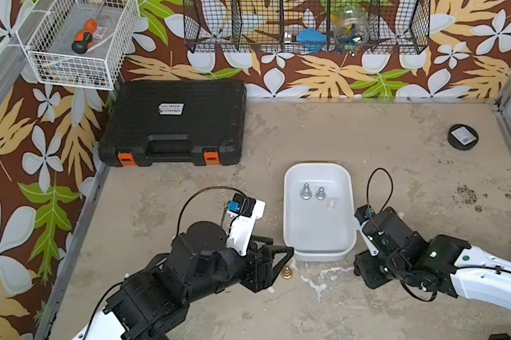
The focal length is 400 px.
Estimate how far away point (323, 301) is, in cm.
85.7
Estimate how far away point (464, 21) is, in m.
1.055
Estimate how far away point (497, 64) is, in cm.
117.2
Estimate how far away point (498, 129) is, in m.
1.196
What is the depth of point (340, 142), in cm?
112.8
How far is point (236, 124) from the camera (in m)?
1.090
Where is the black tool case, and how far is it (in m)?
(145, 122), 1.107 m
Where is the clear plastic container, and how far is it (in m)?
(351, 28), 0.999 m
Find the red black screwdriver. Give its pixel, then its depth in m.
(83, 39), 0.810 m
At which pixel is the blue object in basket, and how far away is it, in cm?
(313, 40), 95.7 cm
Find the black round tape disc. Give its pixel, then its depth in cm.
(462, 136), 112.6 cm
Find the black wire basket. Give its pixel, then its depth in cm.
(284, 7), 98.7 cm
